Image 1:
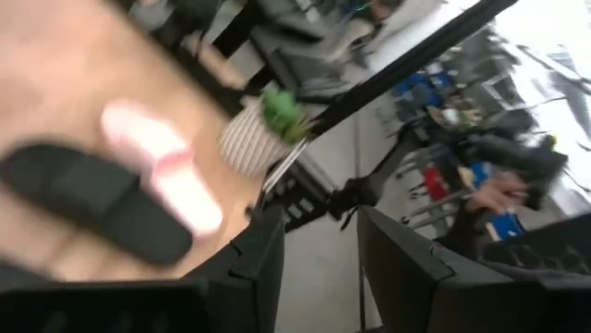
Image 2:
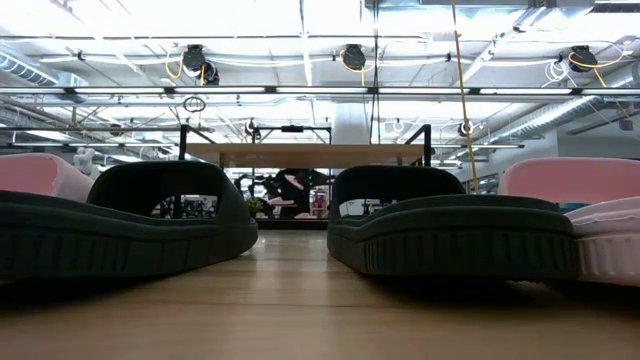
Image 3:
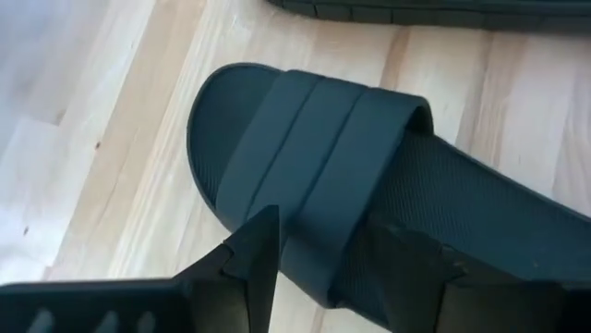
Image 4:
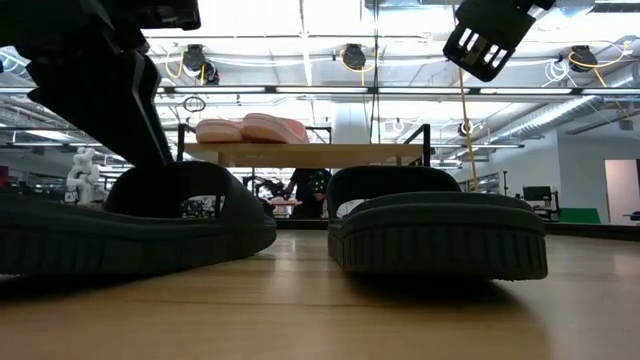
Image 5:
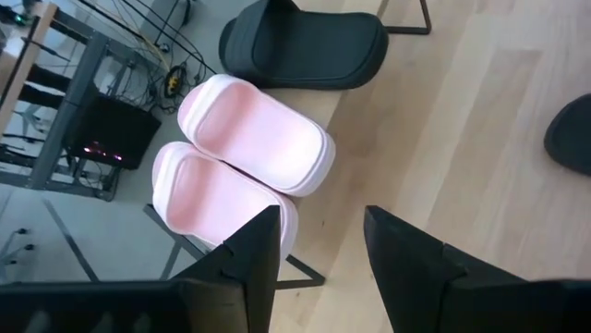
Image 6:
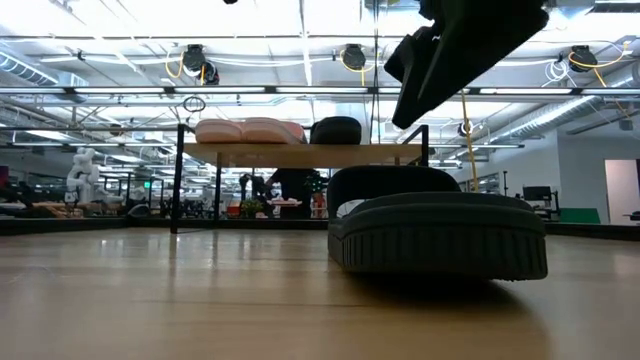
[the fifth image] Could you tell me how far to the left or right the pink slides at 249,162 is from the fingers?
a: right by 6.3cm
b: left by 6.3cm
b
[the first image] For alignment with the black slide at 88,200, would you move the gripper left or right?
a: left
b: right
a
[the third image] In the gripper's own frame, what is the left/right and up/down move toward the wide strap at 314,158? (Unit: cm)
Left by 0.3cm, up by 1.6cm
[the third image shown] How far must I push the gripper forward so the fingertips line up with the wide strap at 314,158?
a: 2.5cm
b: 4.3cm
a
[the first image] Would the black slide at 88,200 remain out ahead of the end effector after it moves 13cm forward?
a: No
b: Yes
b
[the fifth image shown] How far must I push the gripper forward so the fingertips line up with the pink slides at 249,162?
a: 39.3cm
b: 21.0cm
b
